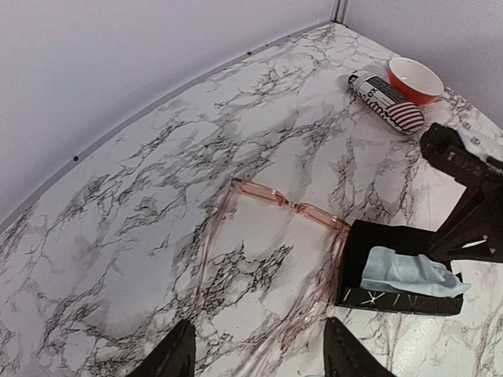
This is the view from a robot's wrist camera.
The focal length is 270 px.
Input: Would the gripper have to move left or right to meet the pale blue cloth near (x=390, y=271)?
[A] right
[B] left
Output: [A]
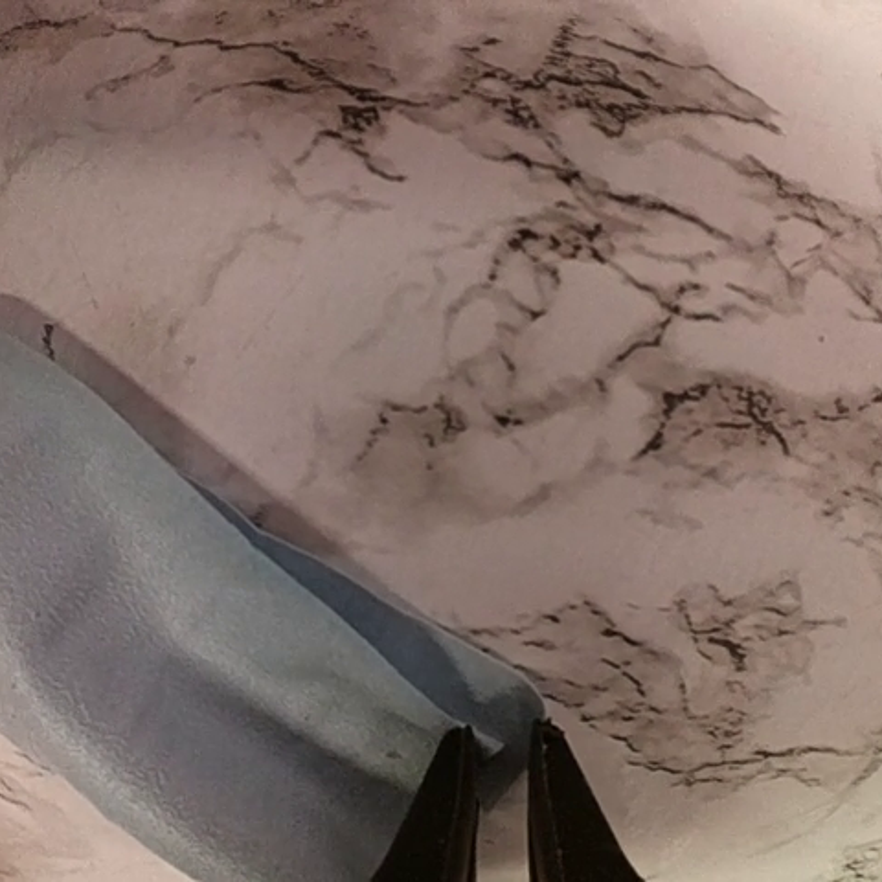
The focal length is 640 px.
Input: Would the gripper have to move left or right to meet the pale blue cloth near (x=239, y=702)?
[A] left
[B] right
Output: [A]
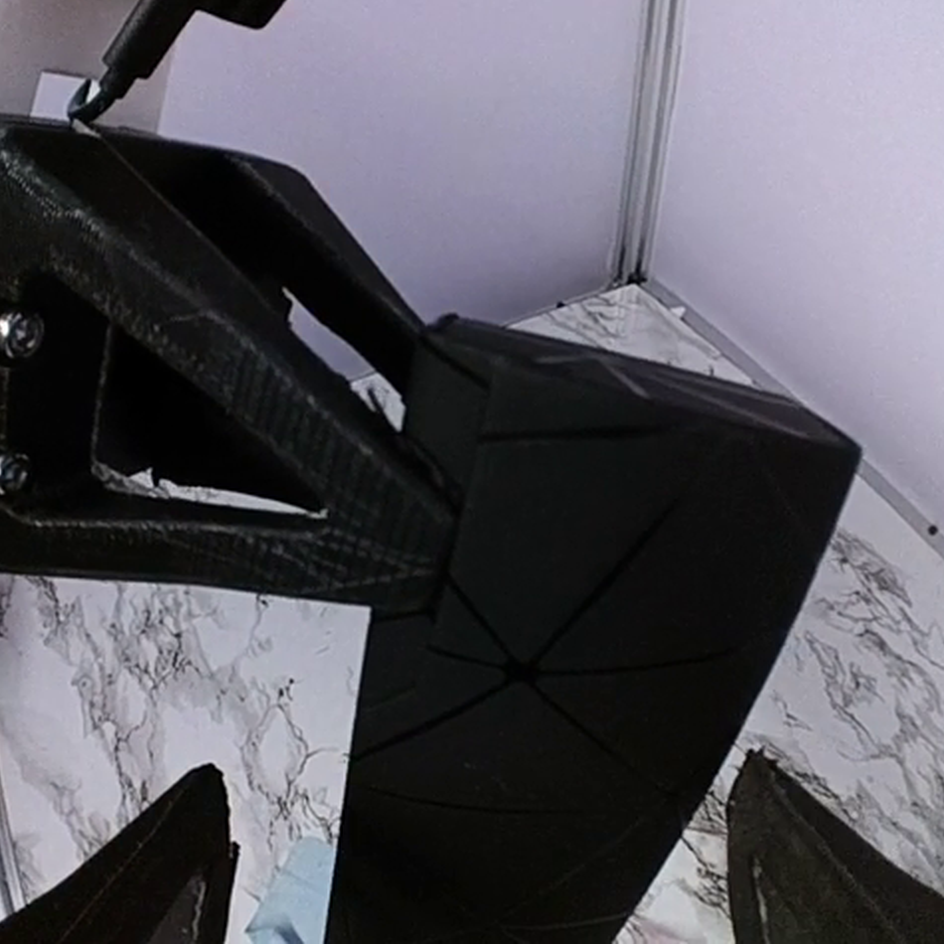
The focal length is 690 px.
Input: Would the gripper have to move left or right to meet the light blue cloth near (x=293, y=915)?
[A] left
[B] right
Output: [A]
